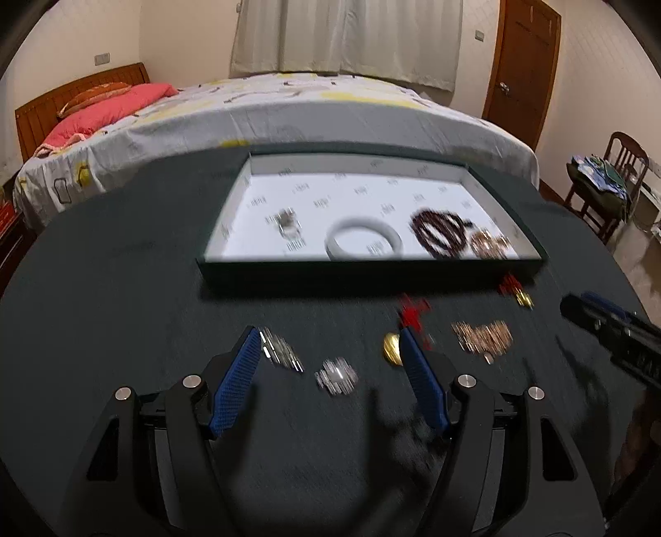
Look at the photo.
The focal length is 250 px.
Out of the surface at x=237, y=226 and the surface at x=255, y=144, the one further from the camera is the surface at x=255, y=144.
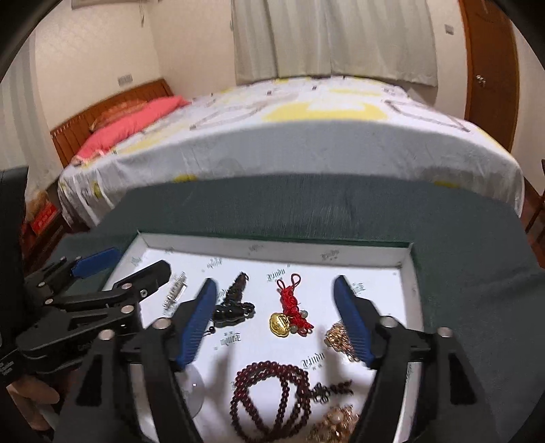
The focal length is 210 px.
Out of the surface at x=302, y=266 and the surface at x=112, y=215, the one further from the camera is the surface at x=112, y=215.
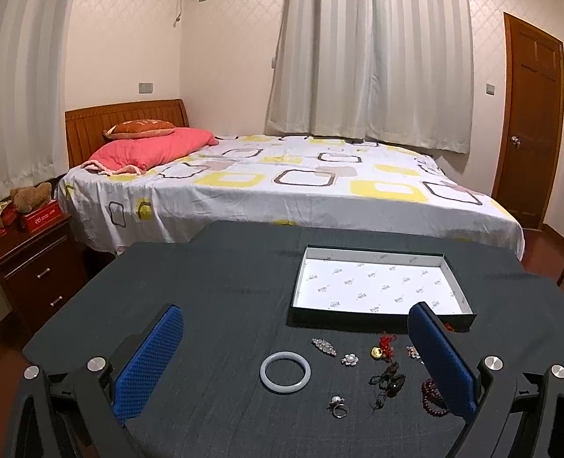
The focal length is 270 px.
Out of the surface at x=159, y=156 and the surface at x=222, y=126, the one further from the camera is the surface at x=222, y=126.
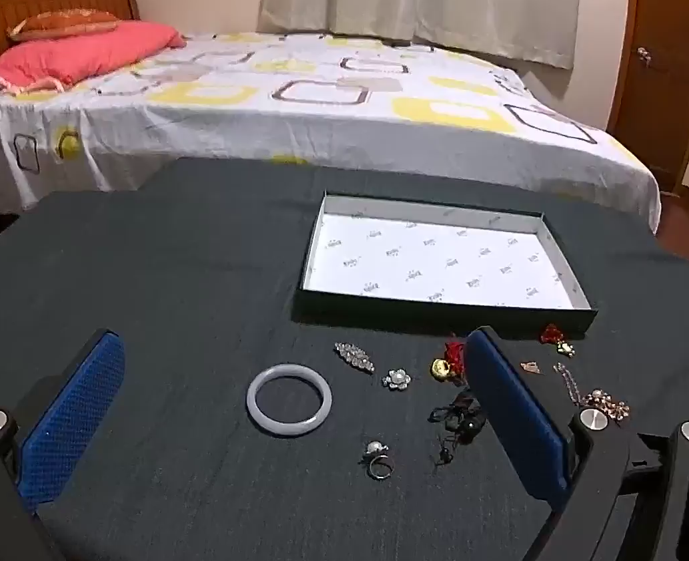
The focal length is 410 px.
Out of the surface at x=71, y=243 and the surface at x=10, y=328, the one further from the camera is the surface at x=71, y=243.
